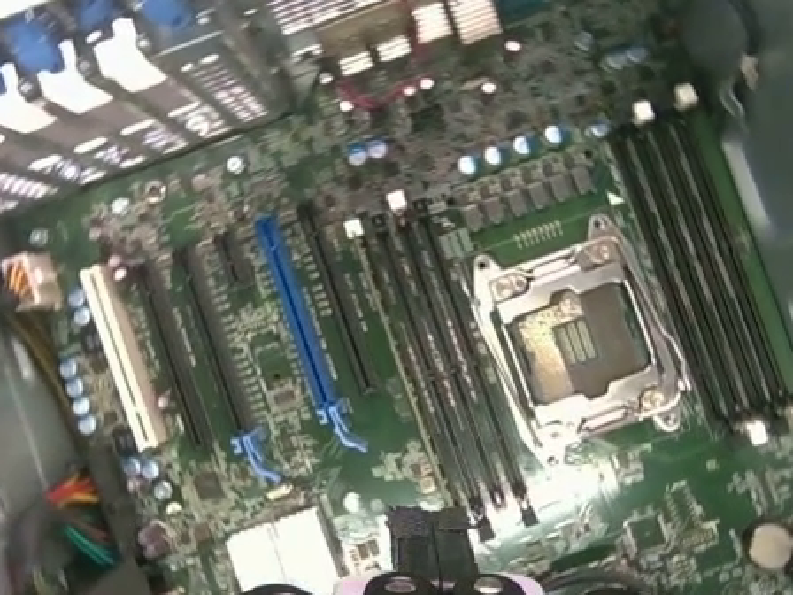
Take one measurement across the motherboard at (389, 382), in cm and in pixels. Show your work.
Actual size ≈ 30.8 cm
Edges: (119, 471), (760, 261)
Size in pixels = √((760 - 119)² + (471 - 261)²) = 675 px
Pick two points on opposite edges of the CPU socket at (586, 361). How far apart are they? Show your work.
Actual size ≈ 8.2 cm
Edges: (551, 255), (609, 428)
Size in pixels = √((609 - 551)² + (428 - 255)²) = 182 px
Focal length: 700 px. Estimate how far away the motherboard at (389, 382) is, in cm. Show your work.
Depth = focal length · actual size / size in pixels = 700 · 30.8 / 675 = 31.9 cm
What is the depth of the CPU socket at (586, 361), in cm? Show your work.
Depth = focal length · actual size / size in pixels = 700 · 8.2 / 182 = 31.5 cm
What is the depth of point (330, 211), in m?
0.323
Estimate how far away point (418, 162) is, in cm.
32.1
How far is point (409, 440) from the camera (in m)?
0.320
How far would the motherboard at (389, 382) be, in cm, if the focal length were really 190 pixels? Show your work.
Depth = focal length · actual size / size in pixels = 190 · 30.8 / 675 = 8.7 cm
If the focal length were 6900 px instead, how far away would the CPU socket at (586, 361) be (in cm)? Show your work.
Depth = focal length · actual size / size in pixels = 6900 · 8.2 / 182 = 310.9 cm
